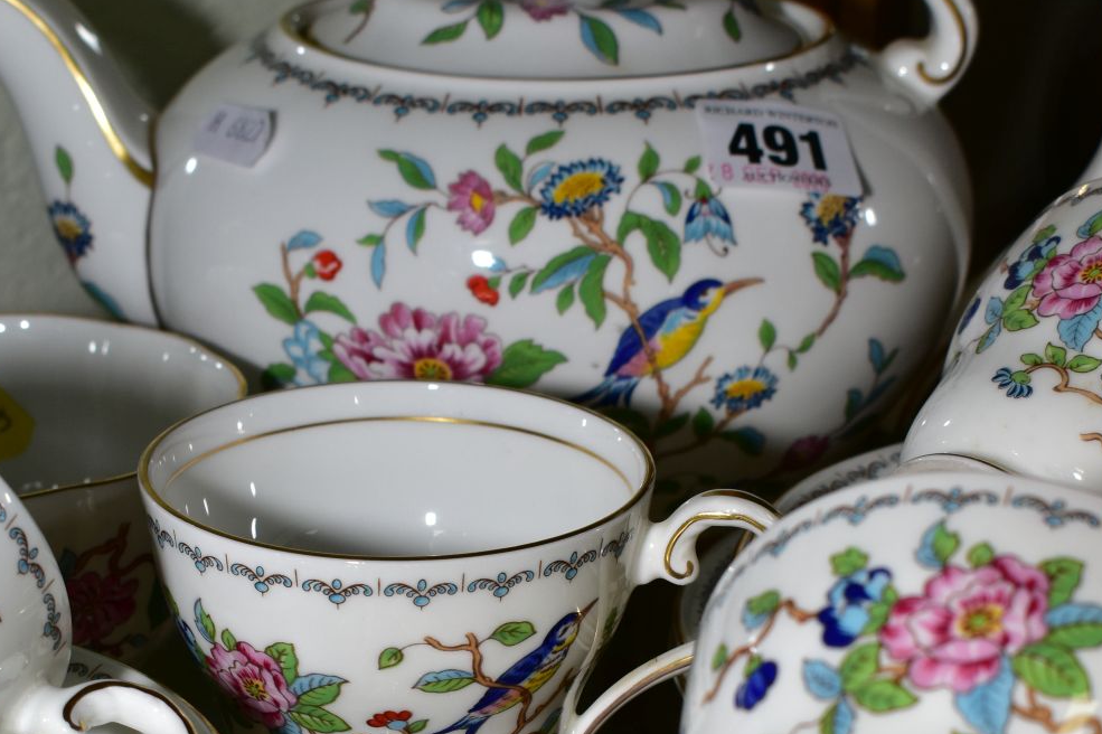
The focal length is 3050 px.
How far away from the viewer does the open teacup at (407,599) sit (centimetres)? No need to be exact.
I'd estimate 49 centimetres.

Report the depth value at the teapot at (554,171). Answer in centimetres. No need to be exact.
The depth is 55 centimetres.

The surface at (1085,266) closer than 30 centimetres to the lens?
No

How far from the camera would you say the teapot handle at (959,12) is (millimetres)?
Depth: 598 millimetres.

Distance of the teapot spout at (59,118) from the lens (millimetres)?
The teapot spout at (59,118) sits about 604 millimetres away.

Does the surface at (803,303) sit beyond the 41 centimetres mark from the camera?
Yes

